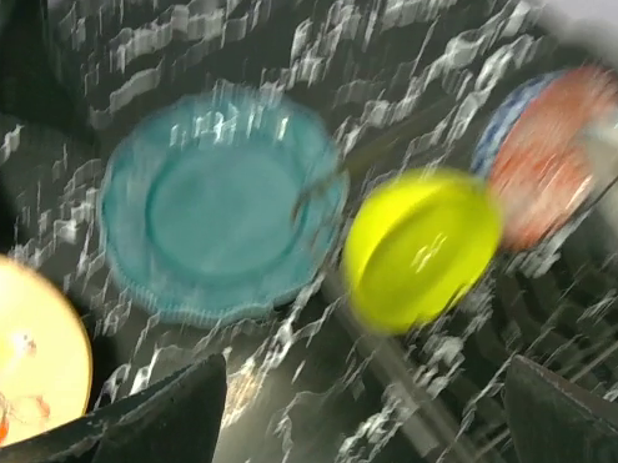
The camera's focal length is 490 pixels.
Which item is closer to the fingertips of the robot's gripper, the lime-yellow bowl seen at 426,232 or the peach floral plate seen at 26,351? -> the lime-yellow bowl
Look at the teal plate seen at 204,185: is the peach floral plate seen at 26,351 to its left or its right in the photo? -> left
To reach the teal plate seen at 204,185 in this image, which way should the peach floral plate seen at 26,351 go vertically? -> up
